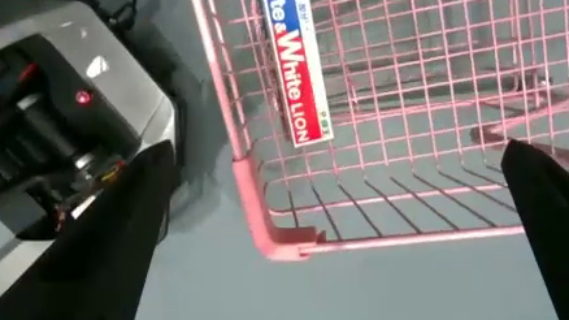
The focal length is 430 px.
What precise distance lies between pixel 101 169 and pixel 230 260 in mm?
378

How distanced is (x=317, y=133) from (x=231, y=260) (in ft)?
2.622

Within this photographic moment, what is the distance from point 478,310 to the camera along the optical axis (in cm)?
108.2

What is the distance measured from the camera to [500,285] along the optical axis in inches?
41.77

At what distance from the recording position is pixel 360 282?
1.088 metres

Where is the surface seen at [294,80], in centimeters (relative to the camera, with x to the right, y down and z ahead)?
(0.6, -6.4, 34.8)

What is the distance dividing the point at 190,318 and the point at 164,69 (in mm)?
650

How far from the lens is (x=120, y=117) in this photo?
0.813 m

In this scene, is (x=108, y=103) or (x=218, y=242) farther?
(x=218, y=242)

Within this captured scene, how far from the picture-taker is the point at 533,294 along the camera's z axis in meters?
1.063

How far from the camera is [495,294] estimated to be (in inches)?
42.07

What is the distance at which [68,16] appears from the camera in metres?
0.759

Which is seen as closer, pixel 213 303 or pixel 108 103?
pixel 108 103

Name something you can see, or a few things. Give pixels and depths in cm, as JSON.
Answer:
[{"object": "box", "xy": [286, 42], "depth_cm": 34.2}]

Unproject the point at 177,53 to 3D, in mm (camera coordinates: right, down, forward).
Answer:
(-242, -235, 971)

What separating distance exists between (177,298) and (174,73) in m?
0.583

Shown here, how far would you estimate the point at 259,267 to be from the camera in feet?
3.580

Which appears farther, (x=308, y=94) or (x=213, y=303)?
(x=213, y=303)
